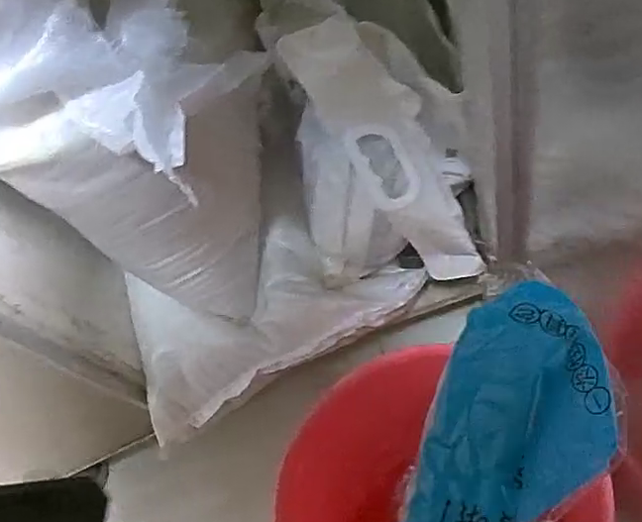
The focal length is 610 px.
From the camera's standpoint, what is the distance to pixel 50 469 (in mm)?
653

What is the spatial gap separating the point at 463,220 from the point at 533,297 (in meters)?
0.363

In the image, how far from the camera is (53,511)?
0.130 m

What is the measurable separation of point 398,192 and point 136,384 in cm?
30.1

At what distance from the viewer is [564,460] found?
100 mm

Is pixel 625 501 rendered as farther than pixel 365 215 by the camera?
No

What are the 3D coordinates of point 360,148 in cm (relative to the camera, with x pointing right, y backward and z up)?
(2.7, -44.5, 8.5)

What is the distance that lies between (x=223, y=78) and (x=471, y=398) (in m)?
0.329

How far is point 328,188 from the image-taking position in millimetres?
496

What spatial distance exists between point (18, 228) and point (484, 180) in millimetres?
346

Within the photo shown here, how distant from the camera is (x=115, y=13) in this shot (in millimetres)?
320

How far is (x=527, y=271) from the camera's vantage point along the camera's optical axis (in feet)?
1.358

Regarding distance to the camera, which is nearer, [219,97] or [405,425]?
[219,97]

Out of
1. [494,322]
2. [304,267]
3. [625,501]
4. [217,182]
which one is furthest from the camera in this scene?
[304,267]

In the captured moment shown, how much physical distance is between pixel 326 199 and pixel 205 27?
0.191 meters

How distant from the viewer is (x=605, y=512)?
1.007 feet

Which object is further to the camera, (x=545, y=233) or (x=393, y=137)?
(x=393, y=137)

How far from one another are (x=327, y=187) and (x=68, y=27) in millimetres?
256

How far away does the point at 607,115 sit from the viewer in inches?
7.73

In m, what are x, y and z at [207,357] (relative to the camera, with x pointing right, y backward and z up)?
(-0.105, -0.546, -0.084)

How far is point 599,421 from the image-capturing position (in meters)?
0.103

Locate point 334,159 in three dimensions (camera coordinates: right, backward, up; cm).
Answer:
(0.9, -47.5, 8.0)

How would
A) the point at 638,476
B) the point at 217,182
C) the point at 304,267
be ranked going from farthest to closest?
the point at 304,267 → the point at 217,182 → the point at 638,476
